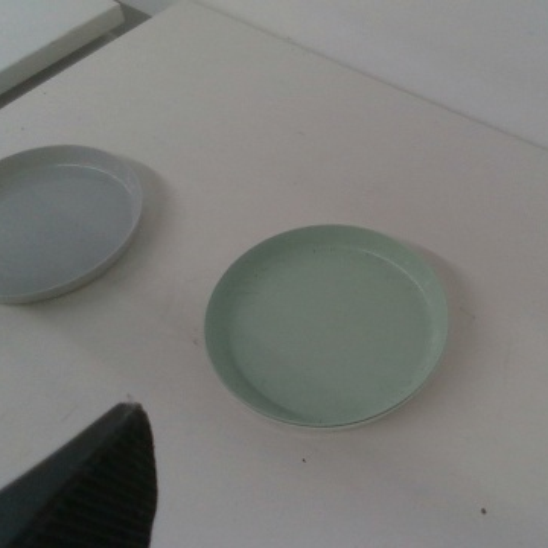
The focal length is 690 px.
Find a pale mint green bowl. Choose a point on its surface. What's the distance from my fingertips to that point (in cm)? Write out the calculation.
Where the fingertips would meet: pixel (364, 456), depth ≈ 11.9 cm
Pale mint green bowl: pixel (328, 318), depth ≈ 54.6 cm
Ahead = object depth − fingertip depth = 54.6 − 11.9 = 42.7 cm
Right of the fingertips ≈ -0.5 cm
Down from the fingertips ≈ 0.5 cm
Straight-line distance = √(ahead² + right² + down²) = √(42.7² + (-0.5)² + 0.5²) = 42.7 cm
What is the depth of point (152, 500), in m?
0.12
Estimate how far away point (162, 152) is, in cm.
67.9
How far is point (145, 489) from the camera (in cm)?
11.2
